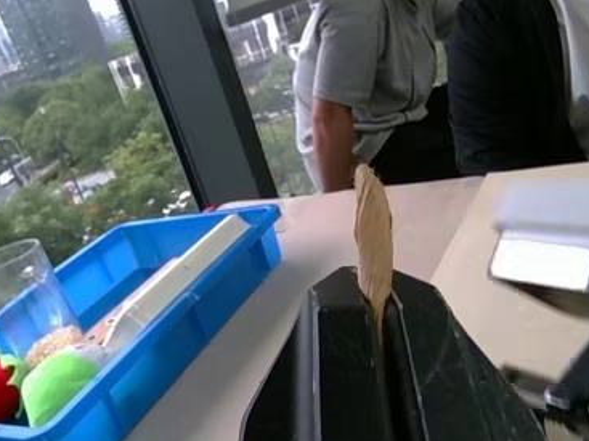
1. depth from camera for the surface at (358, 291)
The surface at (358, 291) sits about 8.2 centimeters away.
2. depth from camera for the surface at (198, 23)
The surface at (198, 23) sits about 123.7 centimeters away.
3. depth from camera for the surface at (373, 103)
The surface at (373, 103) sits about 135.3 centimeters away.
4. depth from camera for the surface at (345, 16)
The surface at (345, 16) sits about 126.8 centimeters away.
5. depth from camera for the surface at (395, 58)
The surface at (395, 58) sits about 134.5 centimeters away.
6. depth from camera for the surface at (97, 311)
The surface at (97, 311) sits about 64.8 centimeters away.
